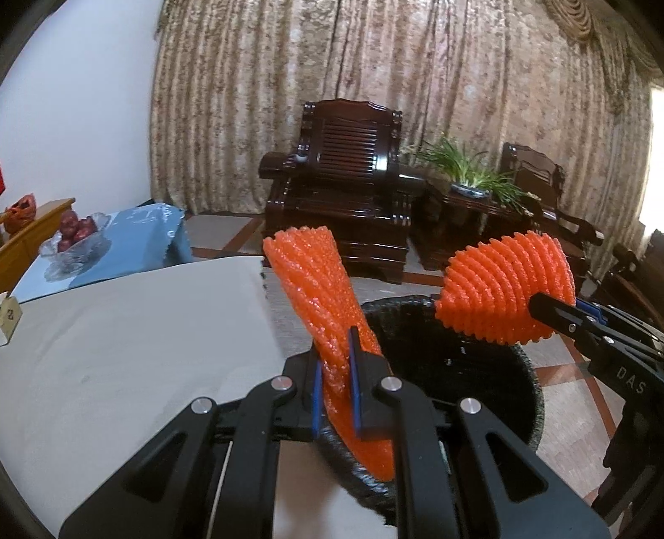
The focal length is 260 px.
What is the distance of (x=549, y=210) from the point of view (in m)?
1.182

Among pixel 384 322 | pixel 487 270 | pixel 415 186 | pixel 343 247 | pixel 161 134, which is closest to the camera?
pixel 487 270

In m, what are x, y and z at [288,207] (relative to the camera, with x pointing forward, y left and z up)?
(1.301, 0.226, 0.322)

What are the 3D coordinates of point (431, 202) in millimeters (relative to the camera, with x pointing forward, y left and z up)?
(1597, -662, 448)

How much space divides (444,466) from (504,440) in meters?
0.022

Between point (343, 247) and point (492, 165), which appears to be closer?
point (343, 247)

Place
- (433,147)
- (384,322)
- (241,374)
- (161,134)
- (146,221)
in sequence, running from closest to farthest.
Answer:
(241,374) → (384,322) → (146,221) → (433,147) → (161,134)

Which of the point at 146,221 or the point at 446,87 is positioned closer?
the point at 146,221

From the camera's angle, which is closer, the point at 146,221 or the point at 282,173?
the point at 146,221

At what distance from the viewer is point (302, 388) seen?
81mm

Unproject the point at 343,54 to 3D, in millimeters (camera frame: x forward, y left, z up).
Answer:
(1425, -80, 1594)

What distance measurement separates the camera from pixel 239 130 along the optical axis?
1838 millimetres

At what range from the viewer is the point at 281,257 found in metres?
0.103

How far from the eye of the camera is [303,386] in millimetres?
82

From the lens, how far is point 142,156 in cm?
178.2

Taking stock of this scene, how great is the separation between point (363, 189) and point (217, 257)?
3.535 ft

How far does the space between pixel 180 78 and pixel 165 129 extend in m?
0.515

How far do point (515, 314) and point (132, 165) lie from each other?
2.657 meters

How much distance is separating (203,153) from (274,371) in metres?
2.234

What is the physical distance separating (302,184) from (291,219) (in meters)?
0.542

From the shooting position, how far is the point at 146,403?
0.233m

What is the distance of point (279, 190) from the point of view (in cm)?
132.6

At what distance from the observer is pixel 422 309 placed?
41.0cm
